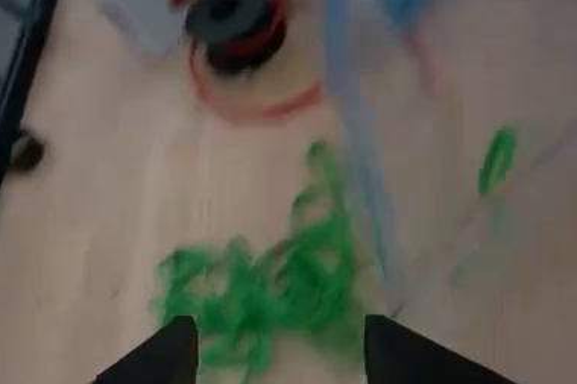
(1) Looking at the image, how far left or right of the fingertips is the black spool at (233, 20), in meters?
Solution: Maybe 0.017 m to the left.
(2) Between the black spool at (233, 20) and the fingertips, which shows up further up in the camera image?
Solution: In the camera image, the black spool at (233, 20) appears further up.
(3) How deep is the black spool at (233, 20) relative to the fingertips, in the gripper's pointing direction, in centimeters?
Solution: 26.9 cm in the pointing direction.
